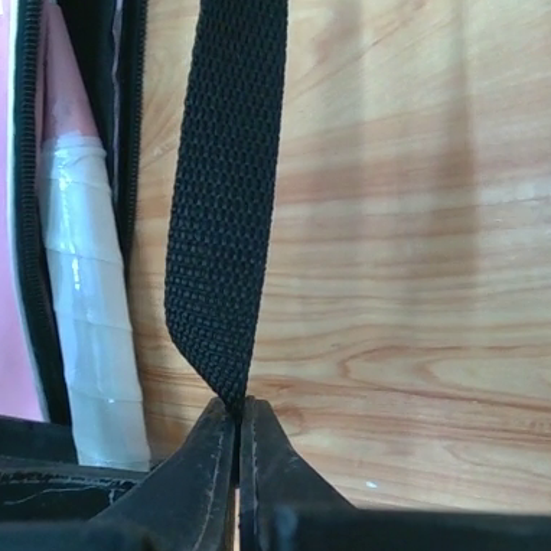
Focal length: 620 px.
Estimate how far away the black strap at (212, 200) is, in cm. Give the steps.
Actual size ≈ 2.0 cm
Opposite edges: (173, 196), (272, 208)
Size in the image = √((272 − 173)² + (208 − 196)²) = 100 px
Distance from the camera = focal length × actual size / size in the image = 620 × 2.0 / 100 = 12.4 cm
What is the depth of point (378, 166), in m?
0.155
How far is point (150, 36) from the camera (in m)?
0.196
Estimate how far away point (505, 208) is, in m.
0.137
